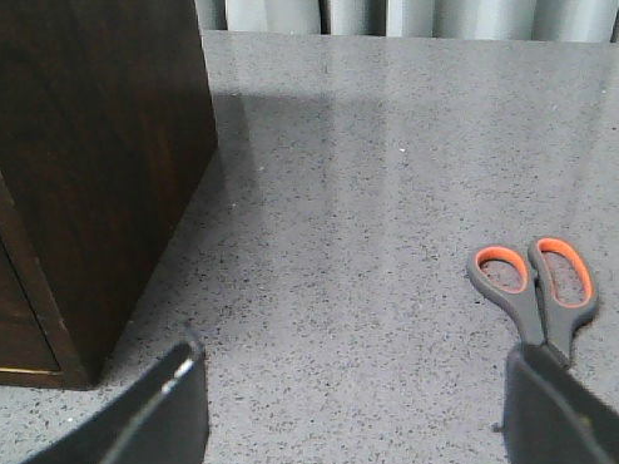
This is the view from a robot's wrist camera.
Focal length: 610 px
By how much should the gripper move forward to bring its tips level with the scissors near [546, 319]?
1. 15.2 centimeters
2. 21.4 centimeters
=> 2. 21.4 centimeters
How far forward is the drawer near [0, 336], measured from the fingertips along where the gripper points?
1. 36.2 centimeters
2. 16.7 centimeters
=> 2. 16.7 centimeters
Which way, and how far, should the hand shift sideways to be centered on the scissors near [546, 319]?
1. left by 10.9 centimeters
2. right by 10.9 centimeters
=> 2. right by 10.9 centimeters
How far left or right should I steer the arm to line up with the drawer near [0, 336]?
1. right by 17.6 centimeters
2. left by 17.6 centimeters
=> 2. left by 17.6 centimeters
